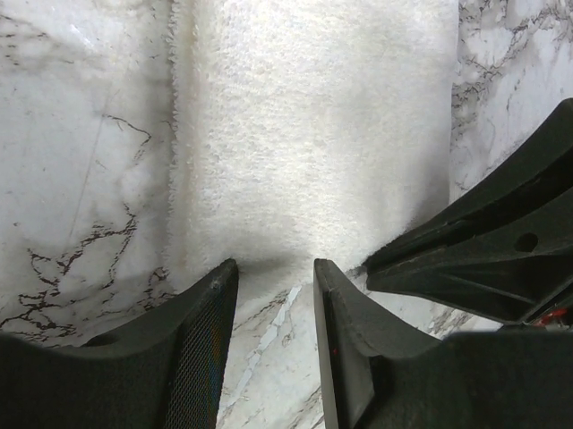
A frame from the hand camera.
> Estimate how far from the lens the spot at pixel (238, 332) is. A rough figure will do.
approximately 0.17 m
> The spot at pixel (142, 88) — depth? A rough figure will do.
approximately 0.12 m
> From the camera, how far is the spot at pixel (20, 278)? A rough figure will do.
approximately 0.11 m
> I'd like the distance from the camera to the spot at pixel (245, 166). A rough figure will do.
approximately 0.14 m
